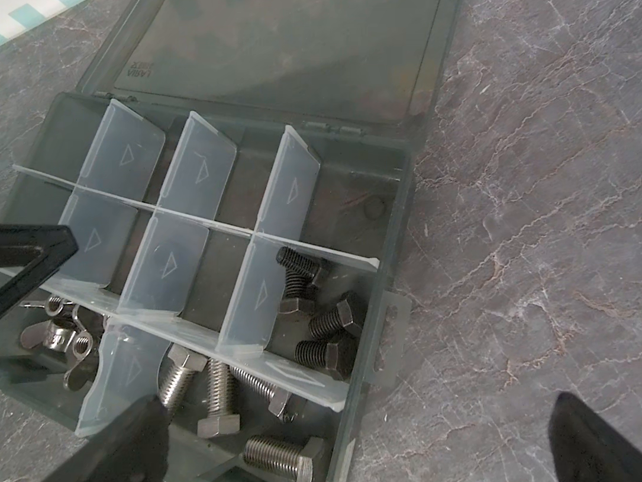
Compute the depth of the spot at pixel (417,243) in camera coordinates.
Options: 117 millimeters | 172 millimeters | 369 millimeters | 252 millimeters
252 millimeters

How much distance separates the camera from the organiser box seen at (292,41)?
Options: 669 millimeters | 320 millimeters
320 millimeters

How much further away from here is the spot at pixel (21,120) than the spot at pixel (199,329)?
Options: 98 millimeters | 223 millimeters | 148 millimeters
148 millimeters

